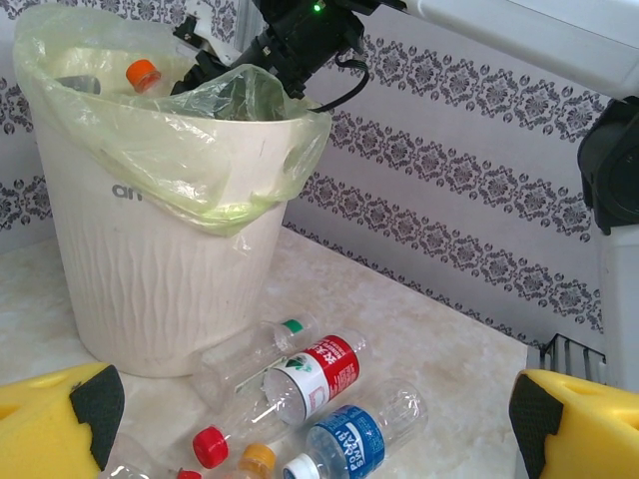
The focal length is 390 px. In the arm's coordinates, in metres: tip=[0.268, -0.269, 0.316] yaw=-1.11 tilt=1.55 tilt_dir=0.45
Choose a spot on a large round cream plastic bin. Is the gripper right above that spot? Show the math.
Large round cream plastic bin: pixel (151, 280)
Spot straight below the gripper: below the image
Offset right in the image ≈ -0.119 m
Offset up in the image ≈ 0.229 m
Image right, in the arm's axes = (cos(yaw), sin(yaw)) = (cos(-1.11), sin(-1.11)) = (0.445, -0.896)
Image up, in the arm's axes = (-sin(yaw), cos(yaw)) = (0.896, 0.445)
Move = offset right × image right + offset up × image up = -0.119 × (0.445, -0.896) + 0.229 × (0.896, 0.445) = (0.152, 0.209) m
New position = tip + move = (0.268, -0.269) + (0.152, 0.209) = (0.420, -0.060) m
Distance to move = √(0.152² + 0.209²) = 0.258 m
Lined up (within 0.02 m)? 0.258 ≥ 0.02, so no
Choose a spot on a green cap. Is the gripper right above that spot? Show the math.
Green cap: pixel (293, 326)
Spot straight below the gripper: below the image
Offset right in the image ≈ 0.024 m
Offset up in the image ≈ 0.312 m
Image right, in the arm's axes = (cos(yaw), sin(yaw)) = (cos(-1.11), sin(-1.11)) = (0.445, -0.896)
Image up, in the arm's axes = (-sin(yaw), cos(yaw)) = (0.896, 0.445)
Move = offset right × image right + offset up × image up = 0.024 × (0.445, -0.896) + 0.312 × (0.896, 0.445) = (0.290, 0.117) m
New position = tip + move = (0.268, -0.269) + (0.290, 0.117) = (0.558, -0.152) m
Distance to move = √(0.290² + 0.117²) = 0.313 m
Lined up (within 0.02 m)? 0.313 ≥ 0.02, so no
